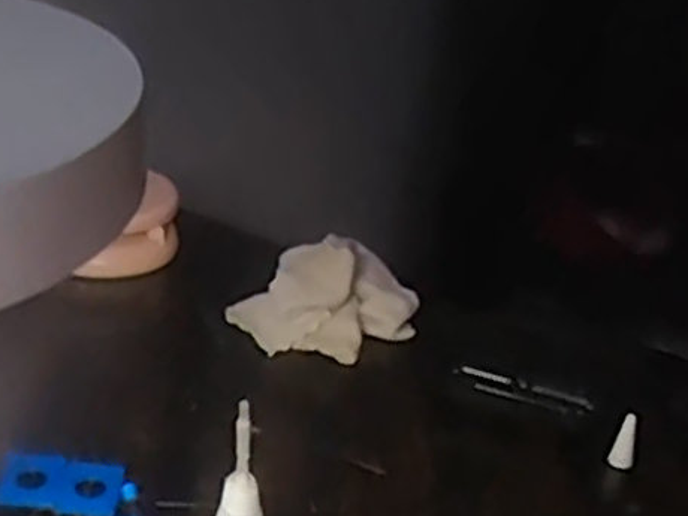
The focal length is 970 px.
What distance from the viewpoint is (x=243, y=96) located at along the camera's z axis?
200.2 centimetres

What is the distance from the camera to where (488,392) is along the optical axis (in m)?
0.650

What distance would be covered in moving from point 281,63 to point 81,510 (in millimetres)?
1521

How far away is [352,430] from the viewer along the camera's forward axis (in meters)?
0.597

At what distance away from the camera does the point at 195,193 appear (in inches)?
89.47

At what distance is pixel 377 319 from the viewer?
712 millimetres

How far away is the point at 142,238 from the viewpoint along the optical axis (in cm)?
75.8

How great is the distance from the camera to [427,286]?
233.9 centimetres

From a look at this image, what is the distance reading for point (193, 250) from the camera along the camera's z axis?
2.640 ft

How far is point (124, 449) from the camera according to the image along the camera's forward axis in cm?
56.2

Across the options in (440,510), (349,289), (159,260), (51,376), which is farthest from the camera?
(159,260)

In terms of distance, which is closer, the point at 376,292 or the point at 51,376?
the point at 51,376

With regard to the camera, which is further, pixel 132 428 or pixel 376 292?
pixel 376 292

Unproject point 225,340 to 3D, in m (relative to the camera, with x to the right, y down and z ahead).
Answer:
(-0.083, 0.058, 0.676)

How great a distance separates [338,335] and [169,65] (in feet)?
3.870

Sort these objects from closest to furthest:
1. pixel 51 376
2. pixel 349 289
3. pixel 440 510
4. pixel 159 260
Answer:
pixel 440 510, pixel 51 376, pixel 349 289, pixel 159 260

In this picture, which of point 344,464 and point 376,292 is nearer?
point 344,464

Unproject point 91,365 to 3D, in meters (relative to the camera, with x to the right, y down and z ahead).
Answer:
(-0.167, 0.071, 0.638)

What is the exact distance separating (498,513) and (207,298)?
0.928ft

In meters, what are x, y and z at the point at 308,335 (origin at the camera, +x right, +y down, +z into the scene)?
(-0.025, 0.056, 0.691)

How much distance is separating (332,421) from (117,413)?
13.3cm

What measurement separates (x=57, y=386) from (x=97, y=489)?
10.6cm

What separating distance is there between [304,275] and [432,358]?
4.36 inches
